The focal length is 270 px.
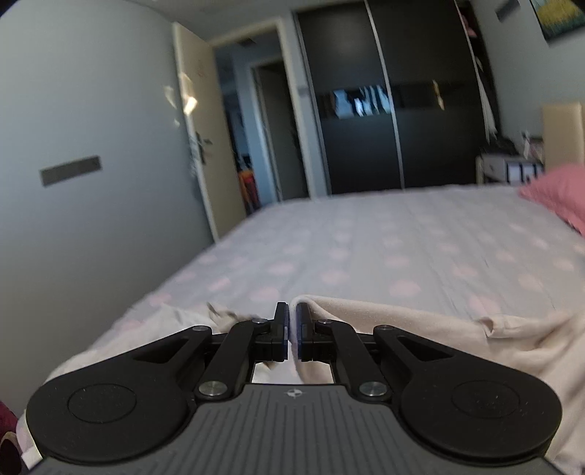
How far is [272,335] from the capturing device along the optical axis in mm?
101

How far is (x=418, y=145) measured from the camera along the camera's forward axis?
215.8 centimetres

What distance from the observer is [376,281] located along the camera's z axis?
2.091 ft

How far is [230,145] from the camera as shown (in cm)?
262.8

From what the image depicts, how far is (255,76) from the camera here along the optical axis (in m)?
3.356

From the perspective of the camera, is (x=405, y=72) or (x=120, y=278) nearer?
(x=120, y=278)

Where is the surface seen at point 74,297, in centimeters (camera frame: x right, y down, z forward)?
(-122.1, 30.0, 111.9)

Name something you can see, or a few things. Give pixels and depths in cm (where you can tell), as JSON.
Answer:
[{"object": "cream garment", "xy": [431, 329]}, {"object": "bed", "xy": [366, 238], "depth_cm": 91.1}]

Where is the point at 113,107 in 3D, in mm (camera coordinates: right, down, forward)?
(-1195, -893, 1324)

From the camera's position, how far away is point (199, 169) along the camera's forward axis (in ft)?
6.484

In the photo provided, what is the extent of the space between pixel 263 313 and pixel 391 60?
95.38 inches

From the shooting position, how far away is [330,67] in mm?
2126

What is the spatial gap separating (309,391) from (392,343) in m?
0.037

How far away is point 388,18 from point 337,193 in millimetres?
1851

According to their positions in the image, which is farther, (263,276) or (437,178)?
(437,178)

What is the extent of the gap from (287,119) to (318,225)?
11.147 feet

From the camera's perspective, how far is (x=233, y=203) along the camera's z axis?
2.584 m
